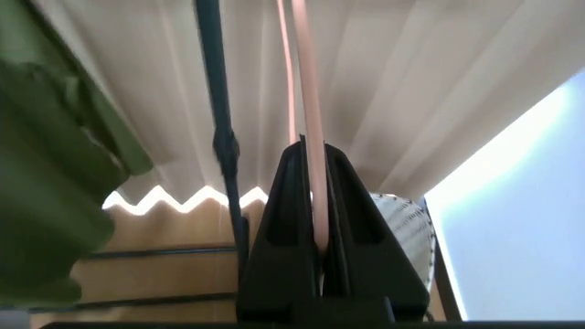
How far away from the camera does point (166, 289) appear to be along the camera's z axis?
0.884 m

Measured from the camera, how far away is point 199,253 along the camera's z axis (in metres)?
0.938

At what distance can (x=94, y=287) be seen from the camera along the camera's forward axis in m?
0.860

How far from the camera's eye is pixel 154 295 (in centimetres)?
87.6

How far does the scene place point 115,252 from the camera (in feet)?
2.957

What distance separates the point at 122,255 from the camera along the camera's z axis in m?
0.898
